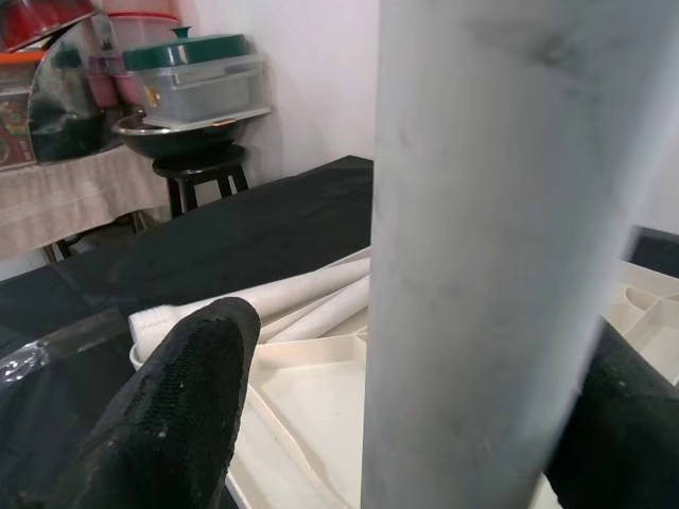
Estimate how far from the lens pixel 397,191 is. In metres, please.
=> 0.060m
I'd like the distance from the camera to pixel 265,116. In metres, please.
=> 1.151m
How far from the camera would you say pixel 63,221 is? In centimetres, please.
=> 110.9cm
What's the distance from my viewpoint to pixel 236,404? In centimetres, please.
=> 8.2cm
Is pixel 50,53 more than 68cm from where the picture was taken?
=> yes
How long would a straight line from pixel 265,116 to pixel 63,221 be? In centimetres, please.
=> 59.5cm
